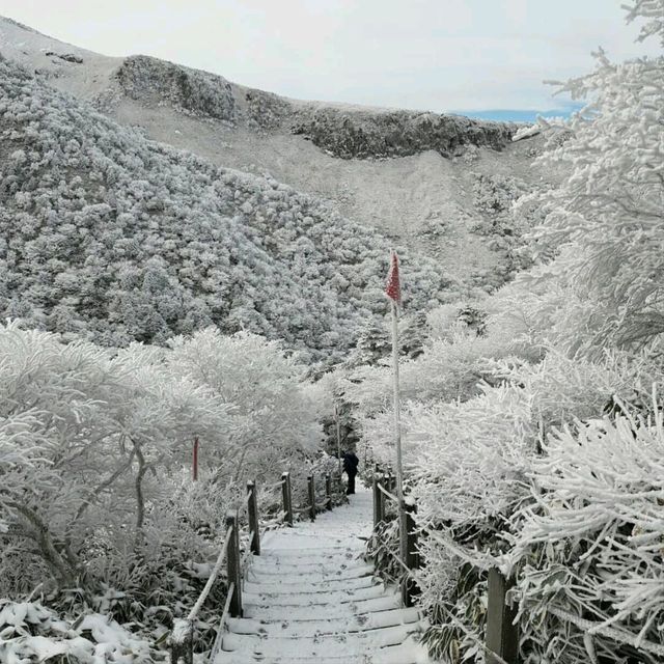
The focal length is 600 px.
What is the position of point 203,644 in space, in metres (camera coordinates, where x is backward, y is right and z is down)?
(-5.87, -1.25, 3.05)

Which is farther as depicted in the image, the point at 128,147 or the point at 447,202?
the point at 447,202

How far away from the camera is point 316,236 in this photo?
5872 cm

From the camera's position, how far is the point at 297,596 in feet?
22.3

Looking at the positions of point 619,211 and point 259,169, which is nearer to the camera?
point 619,211

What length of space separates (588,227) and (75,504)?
5.56 metres

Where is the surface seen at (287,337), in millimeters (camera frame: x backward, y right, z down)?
(-38844, -2850, 369)

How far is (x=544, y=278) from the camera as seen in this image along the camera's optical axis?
240 inches

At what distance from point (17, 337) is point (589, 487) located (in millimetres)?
5200

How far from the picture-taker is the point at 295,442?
16688 mm

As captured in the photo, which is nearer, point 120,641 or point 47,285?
point 120,641

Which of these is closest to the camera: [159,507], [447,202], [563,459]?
[563,459]

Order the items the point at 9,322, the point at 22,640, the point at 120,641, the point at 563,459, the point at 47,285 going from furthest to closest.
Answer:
the point at 47,285 > the point at 9,322 > the point at 120,641 > the point at 22,640 > the point at 563,459

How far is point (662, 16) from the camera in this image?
189 inches

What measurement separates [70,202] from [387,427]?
1258 inches

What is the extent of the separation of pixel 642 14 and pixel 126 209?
4153 cm

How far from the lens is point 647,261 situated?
17.0ft

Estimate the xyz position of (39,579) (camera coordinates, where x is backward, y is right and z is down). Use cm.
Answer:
(-625, -303, 257)

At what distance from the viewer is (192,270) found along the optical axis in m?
38.8

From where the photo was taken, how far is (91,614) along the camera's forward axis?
5016mm

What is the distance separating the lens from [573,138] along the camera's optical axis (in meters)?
5.43

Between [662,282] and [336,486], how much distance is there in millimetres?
14856

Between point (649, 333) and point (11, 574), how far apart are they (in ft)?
23.0
